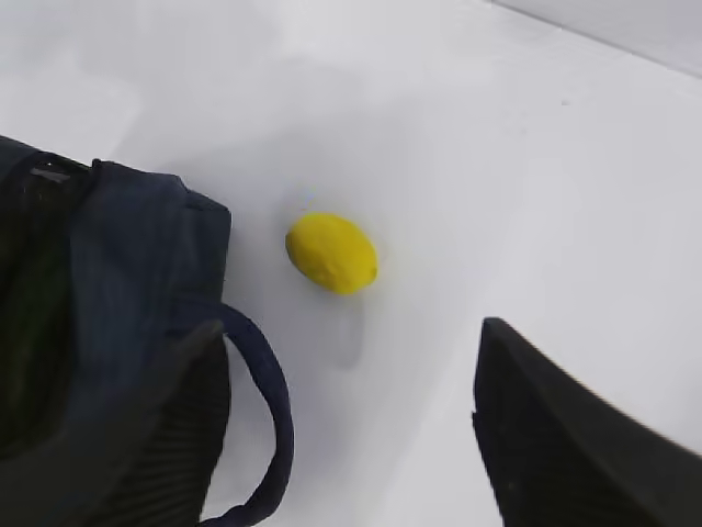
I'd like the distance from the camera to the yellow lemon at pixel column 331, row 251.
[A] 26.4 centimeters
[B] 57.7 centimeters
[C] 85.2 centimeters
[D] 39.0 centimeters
D
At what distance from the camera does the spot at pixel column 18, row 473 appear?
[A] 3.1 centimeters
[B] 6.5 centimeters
B
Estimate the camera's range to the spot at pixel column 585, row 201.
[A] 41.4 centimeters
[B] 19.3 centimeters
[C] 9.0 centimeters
A
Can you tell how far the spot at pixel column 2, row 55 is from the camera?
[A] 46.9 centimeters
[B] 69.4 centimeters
A
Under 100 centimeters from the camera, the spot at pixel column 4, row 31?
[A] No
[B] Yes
B
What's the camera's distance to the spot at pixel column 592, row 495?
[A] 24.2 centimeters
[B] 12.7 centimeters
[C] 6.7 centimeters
C
